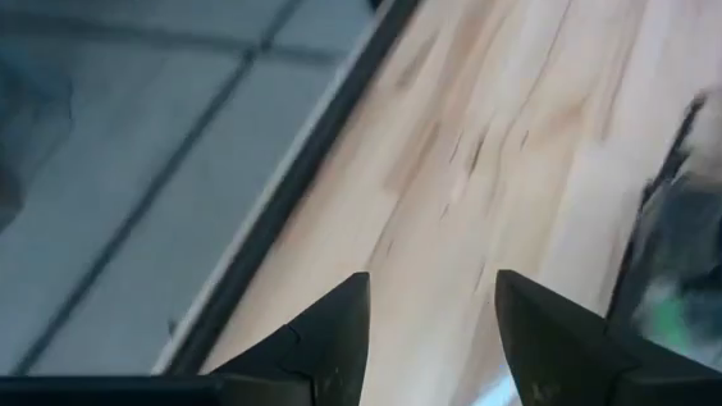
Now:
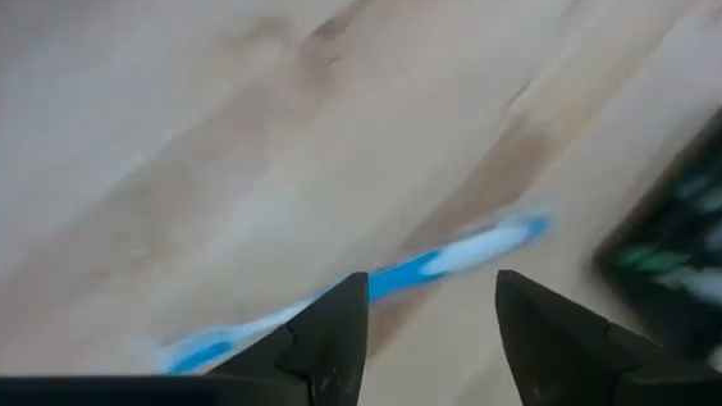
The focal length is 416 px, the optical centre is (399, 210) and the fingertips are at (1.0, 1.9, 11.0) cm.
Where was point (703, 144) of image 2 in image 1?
[646, 218]
